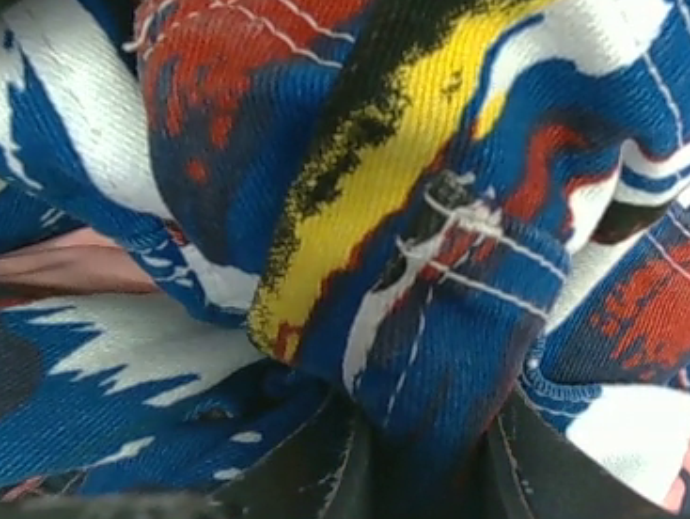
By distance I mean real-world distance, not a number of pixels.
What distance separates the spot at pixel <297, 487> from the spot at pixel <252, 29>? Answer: 57 mm
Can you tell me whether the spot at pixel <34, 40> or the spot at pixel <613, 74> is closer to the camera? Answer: the spot at pixel <613, 74>
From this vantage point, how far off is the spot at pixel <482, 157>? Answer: 88 mm
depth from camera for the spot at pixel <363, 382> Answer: 101 mm
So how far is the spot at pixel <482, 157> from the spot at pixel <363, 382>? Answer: 35 mm
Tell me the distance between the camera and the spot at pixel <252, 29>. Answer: 97 mm
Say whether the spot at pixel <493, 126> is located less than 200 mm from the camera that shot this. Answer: yep
